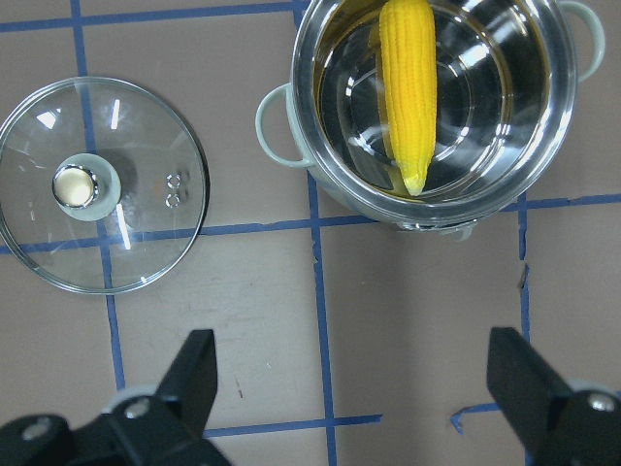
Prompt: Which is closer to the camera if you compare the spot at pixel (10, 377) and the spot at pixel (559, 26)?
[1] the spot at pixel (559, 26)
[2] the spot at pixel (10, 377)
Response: 1

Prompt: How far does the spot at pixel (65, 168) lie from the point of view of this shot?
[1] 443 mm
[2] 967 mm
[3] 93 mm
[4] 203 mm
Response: 1

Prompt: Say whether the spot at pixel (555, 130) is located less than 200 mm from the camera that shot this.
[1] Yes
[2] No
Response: 2

